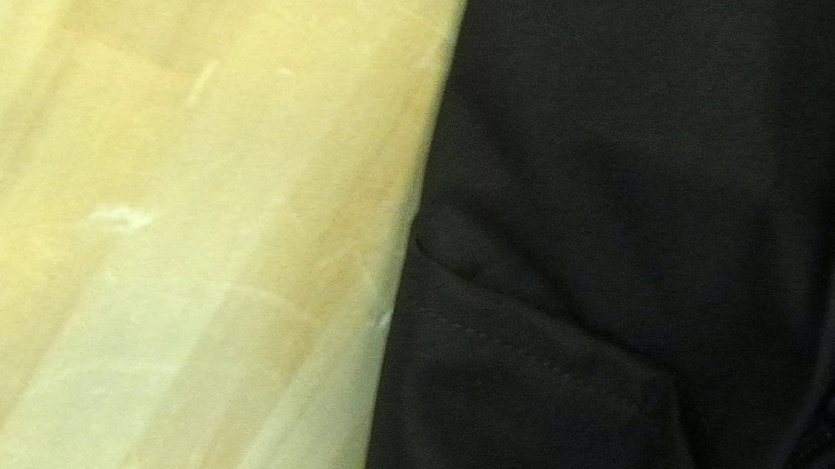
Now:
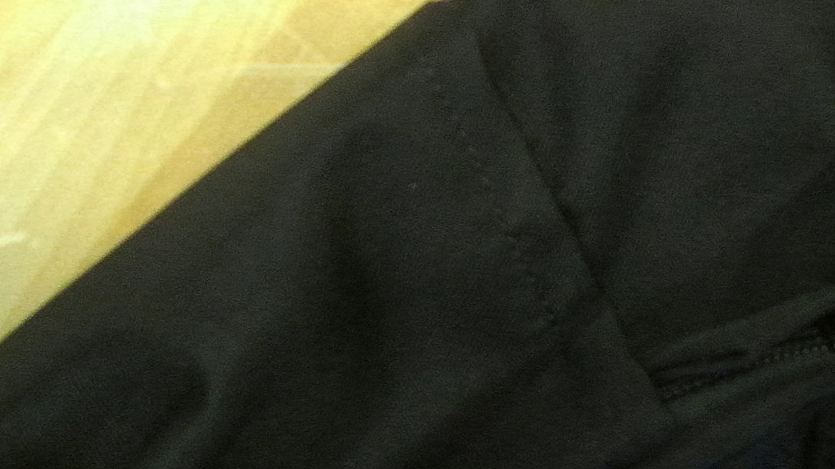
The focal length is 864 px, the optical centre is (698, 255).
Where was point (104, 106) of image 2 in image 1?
out of view
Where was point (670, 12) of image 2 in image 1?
out of view
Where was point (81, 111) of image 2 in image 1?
out of view
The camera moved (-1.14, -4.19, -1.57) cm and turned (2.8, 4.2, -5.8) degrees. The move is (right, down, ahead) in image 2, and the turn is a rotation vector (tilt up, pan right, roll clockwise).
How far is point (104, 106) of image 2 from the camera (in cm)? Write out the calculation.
Match in image 1: out of view, so can't triangulate
Depth by eye ≈ 15.9 cm
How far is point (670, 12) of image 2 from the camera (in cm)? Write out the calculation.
Match in image 1: out of view, so can't triangulate
Depth by eye ≈ 18.7 cm
